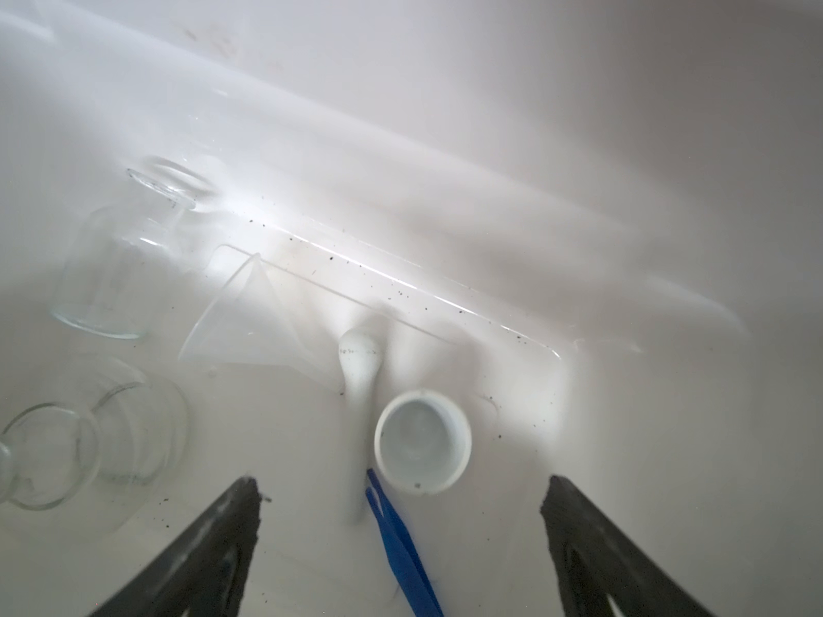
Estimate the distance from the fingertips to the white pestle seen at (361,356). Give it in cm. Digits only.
11.2
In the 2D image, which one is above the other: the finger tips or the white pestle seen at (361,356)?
the white pestle seen at (361,356)
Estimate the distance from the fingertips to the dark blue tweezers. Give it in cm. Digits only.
12.3
